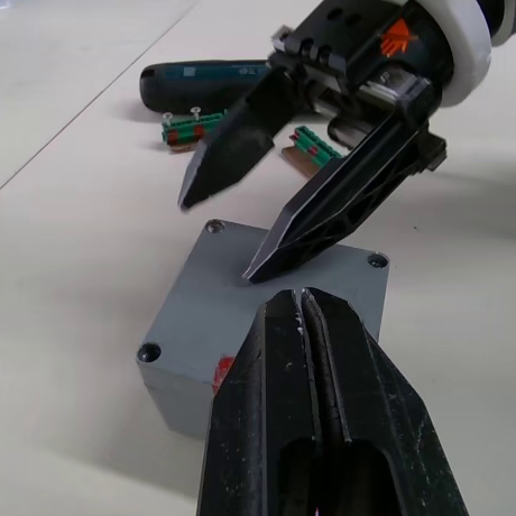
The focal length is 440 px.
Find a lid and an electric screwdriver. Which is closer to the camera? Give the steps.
Lid: at (222, 294), depth ≈ 16.0 cm
Electric screwdriver: at (205, 82), depth ≈ 31.5 cm
Comparison: 16.0 < 31.5
Closer to the camera: lid
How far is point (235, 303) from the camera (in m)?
0.157
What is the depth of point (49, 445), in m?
0.178
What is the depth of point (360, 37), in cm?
14.9
